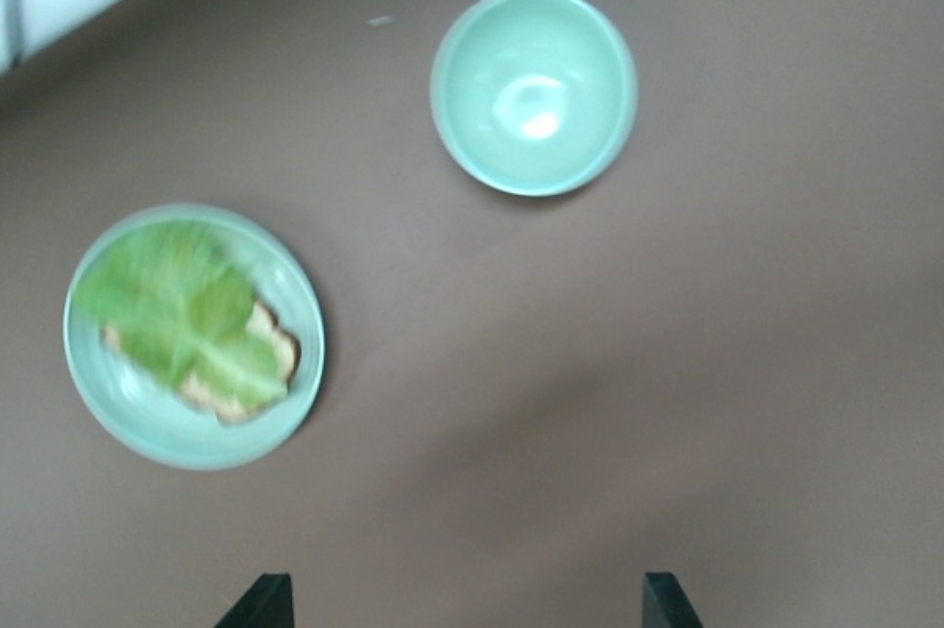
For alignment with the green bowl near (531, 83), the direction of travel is right.
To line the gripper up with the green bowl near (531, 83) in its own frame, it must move 24.0 cm up.
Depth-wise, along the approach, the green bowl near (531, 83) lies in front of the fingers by 30.9 cm.
